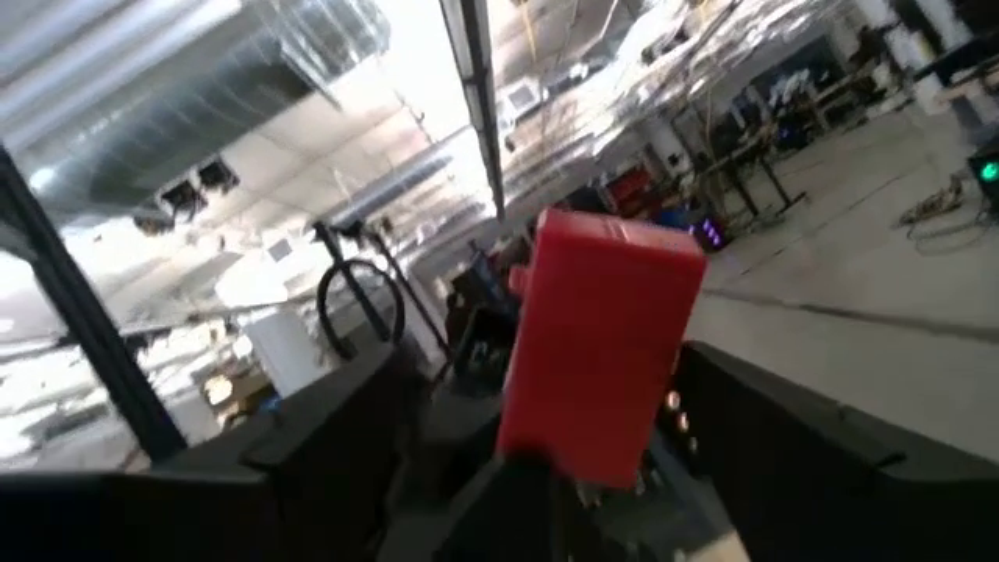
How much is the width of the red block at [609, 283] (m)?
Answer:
0.033 m
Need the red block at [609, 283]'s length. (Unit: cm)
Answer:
5.7 cm
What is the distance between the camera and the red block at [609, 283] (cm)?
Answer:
10.1 cm
